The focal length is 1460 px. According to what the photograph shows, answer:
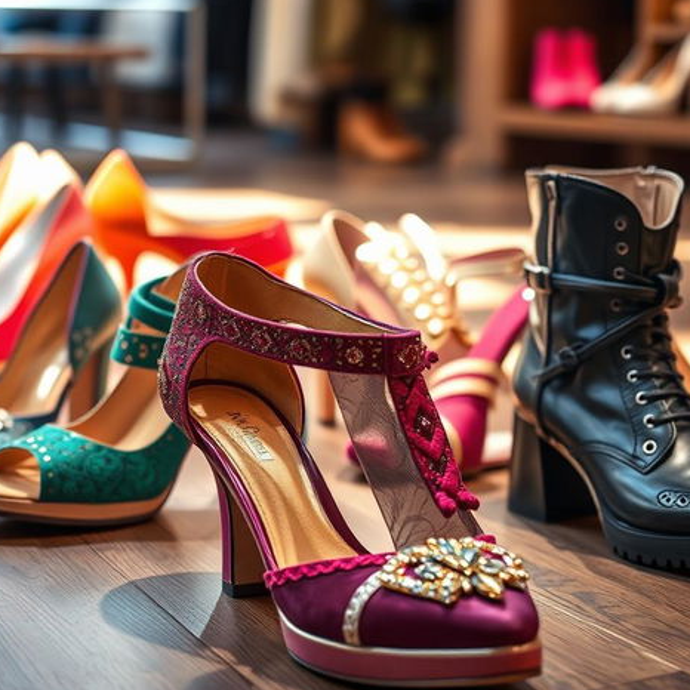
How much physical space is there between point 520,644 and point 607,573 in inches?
12.0

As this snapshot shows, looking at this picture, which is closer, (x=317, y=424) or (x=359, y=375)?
(x=359, y=375)

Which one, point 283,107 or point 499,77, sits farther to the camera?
point 283,107

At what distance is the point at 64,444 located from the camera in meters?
1.22

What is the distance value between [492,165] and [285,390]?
4122 mm

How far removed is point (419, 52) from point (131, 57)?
44.4 inches

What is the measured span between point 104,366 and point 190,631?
519 millimetres

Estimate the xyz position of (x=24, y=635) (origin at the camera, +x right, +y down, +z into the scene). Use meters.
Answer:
(-0.22, 0.20, 1.01)

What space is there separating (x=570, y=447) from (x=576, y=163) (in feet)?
13.8

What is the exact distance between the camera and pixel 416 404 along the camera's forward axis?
970mm

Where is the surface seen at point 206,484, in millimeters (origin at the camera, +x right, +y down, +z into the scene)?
(-133, 135, 1412)

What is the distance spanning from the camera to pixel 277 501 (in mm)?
1049

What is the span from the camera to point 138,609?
3.51 ft

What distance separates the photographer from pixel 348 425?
1049mm

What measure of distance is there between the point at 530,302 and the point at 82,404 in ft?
1.54

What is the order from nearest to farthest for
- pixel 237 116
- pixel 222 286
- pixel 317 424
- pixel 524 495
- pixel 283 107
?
1. pixel 222 286
2. pixel 524 495
3. pixel 317 424
4. pixel 283 107
5. pixel 237 116

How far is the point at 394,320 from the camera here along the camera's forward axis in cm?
149

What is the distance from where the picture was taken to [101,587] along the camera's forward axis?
1.11 meters

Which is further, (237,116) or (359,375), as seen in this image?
(237,116)

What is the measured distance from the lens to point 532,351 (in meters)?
1.27

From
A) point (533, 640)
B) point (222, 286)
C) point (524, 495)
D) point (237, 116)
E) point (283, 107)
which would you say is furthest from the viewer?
point (237, 116)

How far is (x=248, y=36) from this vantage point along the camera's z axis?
640cm

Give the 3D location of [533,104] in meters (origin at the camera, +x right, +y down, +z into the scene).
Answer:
(0.66, -0.84, 5.07)
